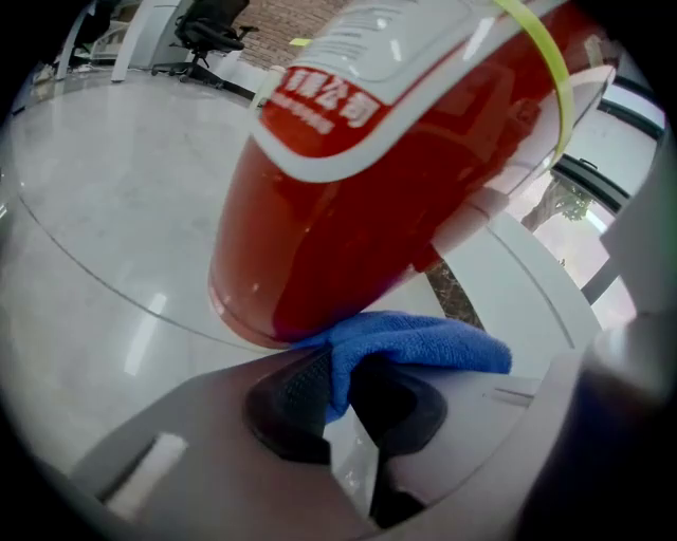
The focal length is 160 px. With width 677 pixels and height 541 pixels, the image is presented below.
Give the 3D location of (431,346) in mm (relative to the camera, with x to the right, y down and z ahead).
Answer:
(46, 38, 66)

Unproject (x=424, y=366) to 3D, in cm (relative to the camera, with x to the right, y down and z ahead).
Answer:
(4.4, 4.9, 6.6)

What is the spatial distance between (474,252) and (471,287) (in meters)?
0.132

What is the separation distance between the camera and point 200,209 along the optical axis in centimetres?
13.5

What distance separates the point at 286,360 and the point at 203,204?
0.184m

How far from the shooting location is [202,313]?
10.3cm

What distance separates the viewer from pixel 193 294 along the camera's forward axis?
0.326ft

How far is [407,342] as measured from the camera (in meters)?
0.071

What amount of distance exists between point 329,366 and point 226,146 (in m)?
0.405

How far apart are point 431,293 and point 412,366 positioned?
52.5 centimetres

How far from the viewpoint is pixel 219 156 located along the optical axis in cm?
20.5

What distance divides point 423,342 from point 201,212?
8.61 inches

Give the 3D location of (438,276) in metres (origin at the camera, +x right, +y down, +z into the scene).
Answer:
(0.379, 0.033, 0.536)

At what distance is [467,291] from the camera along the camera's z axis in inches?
17.01

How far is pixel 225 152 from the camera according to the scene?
224 millimetres

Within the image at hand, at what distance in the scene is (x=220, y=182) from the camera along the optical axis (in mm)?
176

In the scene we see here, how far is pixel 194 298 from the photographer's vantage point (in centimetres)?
10.0
